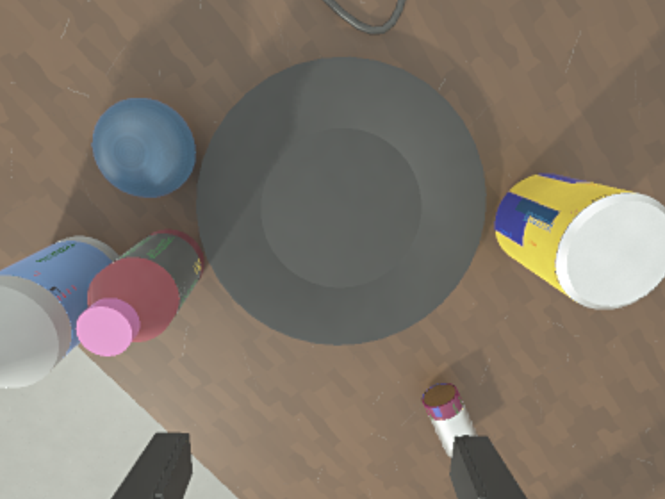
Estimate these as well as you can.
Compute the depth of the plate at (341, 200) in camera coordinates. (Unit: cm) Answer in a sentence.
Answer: Looking through the camera, the plate at (341, 200) is about 37.8 cm away.
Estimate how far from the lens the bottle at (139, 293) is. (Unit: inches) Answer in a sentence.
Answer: The bottle at (139, 293) lies at roughly 11.0 in from the camera.
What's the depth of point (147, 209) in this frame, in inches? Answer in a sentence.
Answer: The distance between the lens and point (147, 209) is 14.8 in.
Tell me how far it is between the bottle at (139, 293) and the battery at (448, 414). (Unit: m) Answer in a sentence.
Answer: The real-world distance between the bottle at (139, 293) and the battery at (448, 414) is approximately 0.273 m.
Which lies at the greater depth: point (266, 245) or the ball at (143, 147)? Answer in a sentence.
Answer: Of point (266, 245) and the ball at (143, 147), the more distant from the viewpoint is point (266, 245).
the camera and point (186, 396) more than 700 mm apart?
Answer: No
